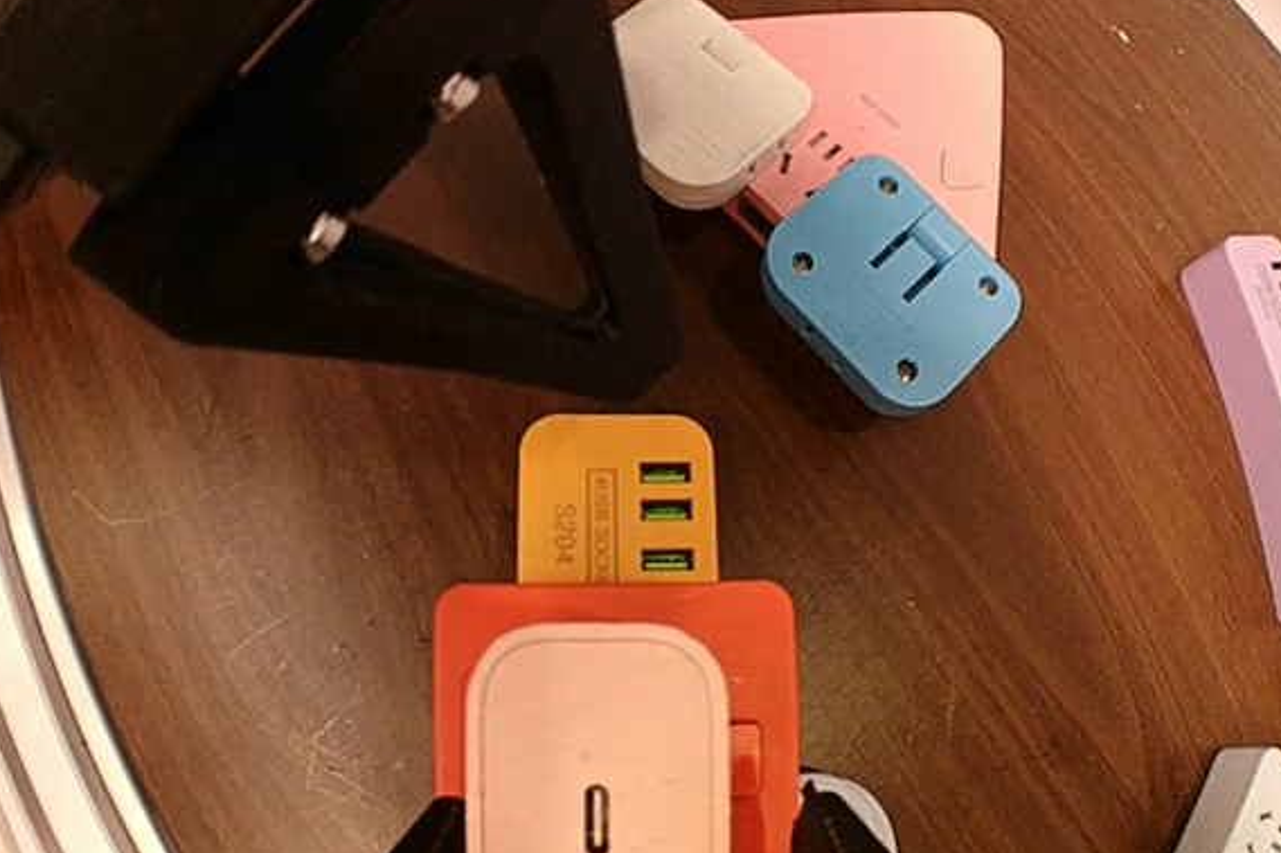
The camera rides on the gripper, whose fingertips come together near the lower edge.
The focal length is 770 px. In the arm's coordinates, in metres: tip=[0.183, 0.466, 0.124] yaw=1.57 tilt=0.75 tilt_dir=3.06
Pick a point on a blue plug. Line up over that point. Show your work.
Blue plug: pixel (874, 275)
Spot straight below the gripper: (635, 836)
Error right in the picture ≈ 0.071 m
Error up in the picture ≈ 0.123 m
Picture right, in the arm's axes = (cos(yaw), sin(yaw)) = (cos(1.57), sin(1.57)) = (0.001, 1.000)
Picture up, in the arm's axes = (-sin(yaw), cos(yaw)) = (-1.000, 0.001)
Move = error right · picture right + error up · picture up = 0.071 · (0.001, 1.000) + 0.123 · (-1.000, 0.001) = (-0.123, 0.071) m
New position = tip + move = (0.183, 0.466) + (-0.123, 0.071) = (0.060, 0.537) m
Distance to move = √((-0.123)² + 0.071²) = 0.142 m
Lined up already (within 0.02 m)? 0.142 ≥ 0.02, so no
